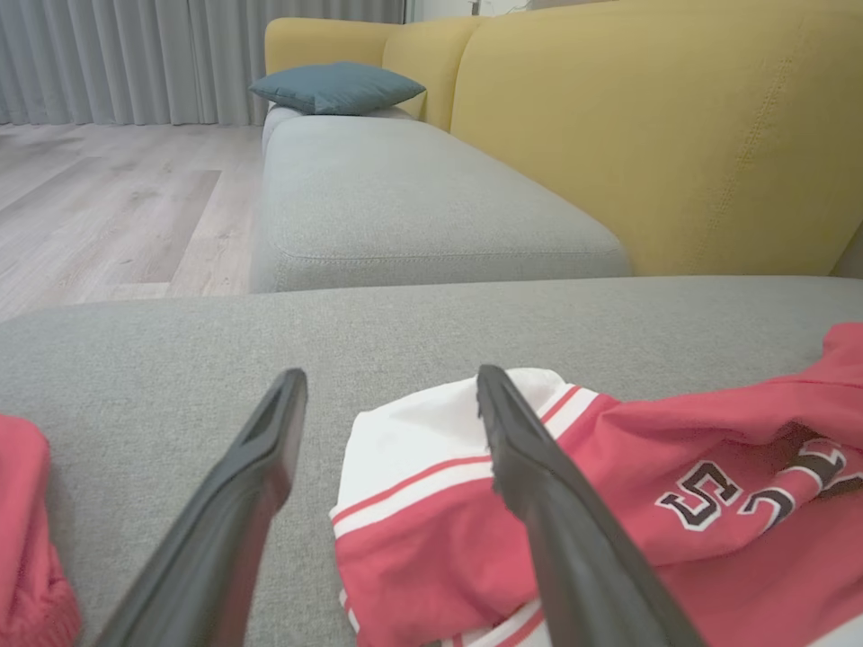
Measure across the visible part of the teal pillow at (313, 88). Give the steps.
True size ≈ 66.2 cm
Edges: (249, 88), (424, 88)
Size in the image = 424 - 249 = 175 px
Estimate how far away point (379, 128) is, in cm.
121.6
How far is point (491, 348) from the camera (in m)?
0.32
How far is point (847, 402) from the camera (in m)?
0.20
